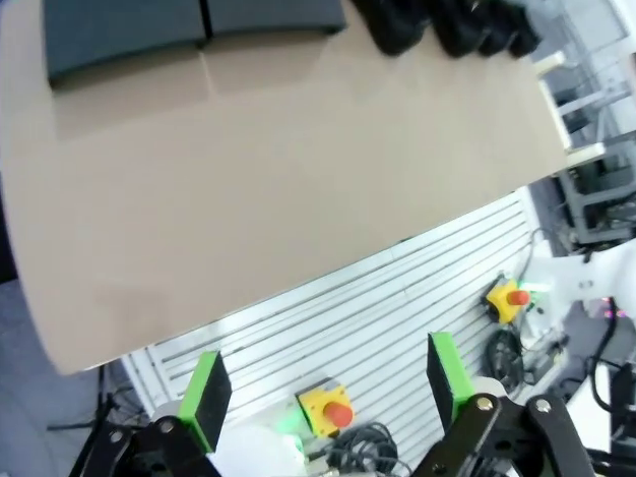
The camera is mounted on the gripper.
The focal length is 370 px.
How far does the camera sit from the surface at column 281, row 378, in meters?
Maybe 0.603 meters.

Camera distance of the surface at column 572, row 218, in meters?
Close to 2.398 meters.

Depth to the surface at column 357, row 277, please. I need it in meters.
Somewhere near 0.686 meters.

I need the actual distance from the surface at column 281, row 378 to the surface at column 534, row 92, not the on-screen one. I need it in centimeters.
approx 92.7 centimeters

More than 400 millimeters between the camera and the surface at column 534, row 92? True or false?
True

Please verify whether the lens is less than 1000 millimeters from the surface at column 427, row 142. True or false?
True

